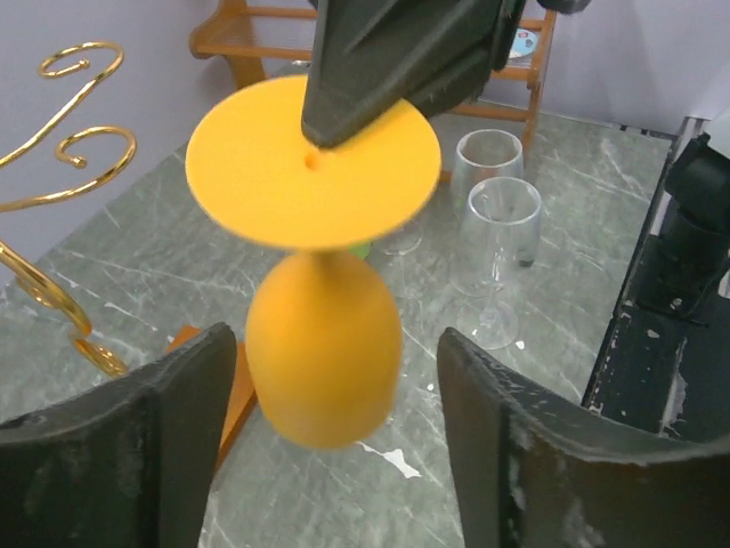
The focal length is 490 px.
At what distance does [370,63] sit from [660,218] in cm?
58.4

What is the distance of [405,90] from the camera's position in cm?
15.9

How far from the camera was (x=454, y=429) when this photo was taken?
12.5cm

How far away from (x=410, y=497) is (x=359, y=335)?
11.32 inches

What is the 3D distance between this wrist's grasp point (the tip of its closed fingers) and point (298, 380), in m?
0.066

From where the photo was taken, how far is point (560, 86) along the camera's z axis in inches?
31.44

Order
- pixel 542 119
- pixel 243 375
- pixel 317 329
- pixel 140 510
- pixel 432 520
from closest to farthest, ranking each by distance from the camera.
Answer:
pixel 140 510, pixel 317 329, pixel 432 520, pixel 243 375, pixel 542 119

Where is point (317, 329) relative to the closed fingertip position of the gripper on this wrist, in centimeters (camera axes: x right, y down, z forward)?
(-1.0, 0.3, 4.5)

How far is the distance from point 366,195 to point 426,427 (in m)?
0.377

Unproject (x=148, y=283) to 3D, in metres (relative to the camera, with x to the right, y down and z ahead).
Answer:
(-0.279, 0.013, 0.628)

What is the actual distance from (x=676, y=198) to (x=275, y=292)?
0.464 metres

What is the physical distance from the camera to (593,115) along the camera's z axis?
0.804m

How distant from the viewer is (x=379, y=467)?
1.471ft

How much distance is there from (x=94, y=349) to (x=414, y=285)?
0.341 m

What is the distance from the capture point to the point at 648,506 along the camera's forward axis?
0.049 m

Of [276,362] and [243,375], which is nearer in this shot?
[276,362]

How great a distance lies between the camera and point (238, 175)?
0.137 meters

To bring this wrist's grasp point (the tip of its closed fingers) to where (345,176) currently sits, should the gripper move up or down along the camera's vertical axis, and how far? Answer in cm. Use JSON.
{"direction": "up", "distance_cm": 4.6}

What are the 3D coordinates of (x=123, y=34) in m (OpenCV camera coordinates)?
(-0.340, -0.337, 0.683)

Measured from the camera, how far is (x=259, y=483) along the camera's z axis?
1.470 ft

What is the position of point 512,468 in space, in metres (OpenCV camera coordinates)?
(0.024, 0.031, 0.079)

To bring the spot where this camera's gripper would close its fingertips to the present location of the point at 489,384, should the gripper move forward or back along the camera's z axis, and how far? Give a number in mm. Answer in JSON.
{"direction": "back", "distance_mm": 50}

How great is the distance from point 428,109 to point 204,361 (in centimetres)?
11.8

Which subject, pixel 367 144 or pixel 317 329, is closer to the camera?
pixel 367 144

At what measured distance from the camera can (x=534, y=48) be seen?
1.981ft

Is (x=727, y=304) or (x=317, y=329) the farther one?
(x=727, y=304)

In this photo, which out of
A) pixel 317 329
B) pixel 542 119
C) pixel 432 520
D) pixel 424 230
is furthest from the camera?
pixel 542 119
